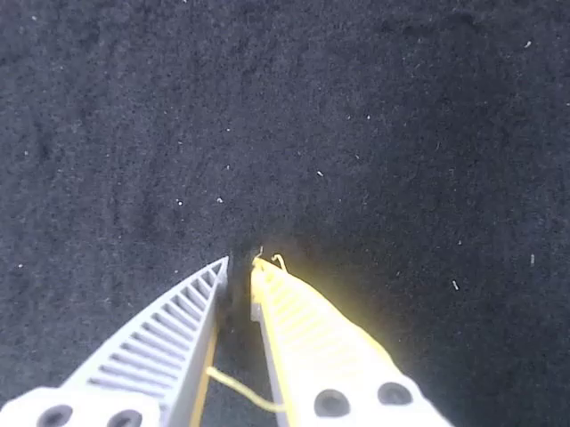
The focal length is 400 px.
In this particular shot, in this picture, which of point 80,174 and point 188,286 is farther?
point 80,174

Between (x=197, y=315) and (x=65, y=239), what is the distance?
6.2 cm

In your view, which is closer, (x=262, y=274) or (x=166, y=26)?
(x=262, y=274)

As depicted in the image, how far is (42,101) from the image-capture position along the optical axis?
141 millimetres

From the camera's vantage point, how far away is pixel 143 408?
0.069 meters

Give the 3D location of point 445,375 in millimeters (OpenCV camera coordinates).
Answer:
(55, 55, 132)

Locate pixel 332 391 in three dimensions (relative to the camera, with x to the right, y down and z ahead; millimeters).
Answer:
(11, 35, 76)

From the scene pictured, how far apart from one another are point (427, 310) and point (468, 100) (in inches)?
2.90

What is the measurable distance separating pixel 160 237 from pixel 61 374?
0.176ft

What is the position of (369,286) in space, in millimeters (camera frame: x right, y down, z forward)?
(31, 26, 135)

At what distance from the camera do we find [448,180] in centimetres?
13.9

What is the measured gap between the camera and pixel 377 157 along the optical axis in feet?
0.457

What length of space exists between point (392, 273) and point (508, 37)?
0.094m

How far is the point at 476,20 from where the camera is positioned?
144 millimetres

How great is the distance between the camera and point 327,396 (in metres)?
0.076

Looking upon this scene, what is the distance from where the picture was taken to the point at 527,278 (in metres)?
0.136

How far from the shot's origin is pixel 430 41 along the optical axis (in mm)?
144

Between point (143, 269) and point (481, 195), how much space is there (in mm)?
117

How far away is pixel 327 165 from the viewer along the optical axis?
139 millimetres

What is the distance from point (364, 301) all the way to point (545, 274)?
0.061m
